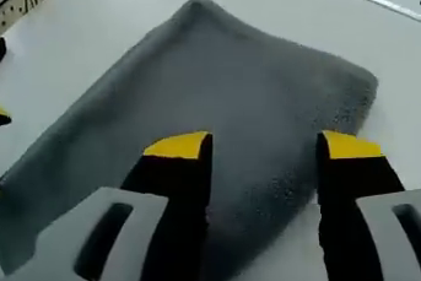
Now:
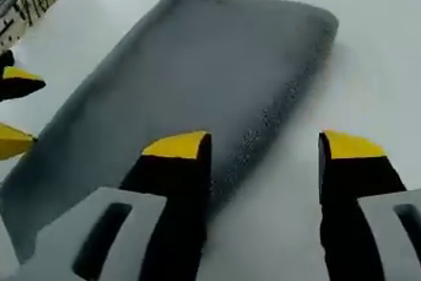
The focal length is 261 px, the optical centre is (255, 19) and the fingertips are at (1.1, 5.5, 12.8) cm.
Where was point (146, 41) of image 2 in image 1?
[149, 68]
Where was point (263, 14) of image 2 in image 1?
[288, 61]
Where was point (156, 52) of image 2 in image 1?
[161, 79]
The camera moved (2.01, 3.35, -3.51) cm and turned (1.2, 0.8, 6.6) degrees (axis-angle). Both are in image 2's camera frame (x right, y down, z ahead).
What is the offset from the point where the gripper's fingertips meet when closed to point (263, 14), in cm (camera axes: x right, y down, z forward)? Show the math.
Same point in image 1: (288, 61)
Lens distortion: small
Corrected for the turn = (288, 61) rotated by (-1.2, -0.8, -6.6) degrees = (289, 63)
Disparity in y = 63 - 14 = 49 px
Pixels from centre = 63 - 19 = 44 px
Depth = (focal length · move down - pixels from centre · move ahead) / disparity = (261 · 3.35 - 44 · (-3.51)) / 49 = (874.35 - (-154.44)) / 49 = 1028.79 / 49 = 21.0 cm
Right of the camera = (x - centre x) · depth / focal length = (263 - 255) · 21.0 / 261 = 0.6 cm
Down from the camera = (y - centre y) · depth / focal length = (14 - 19) · 21.0 / 261 = -0.4 cm
Offset = (right, down, depth) - fingertips = (0.6, -0.4, 21.0) - (1.1, 5.5, 12.8) = (-0.5, -5.9, 8.2) cm
Would the fingertips close on that exact spot? no
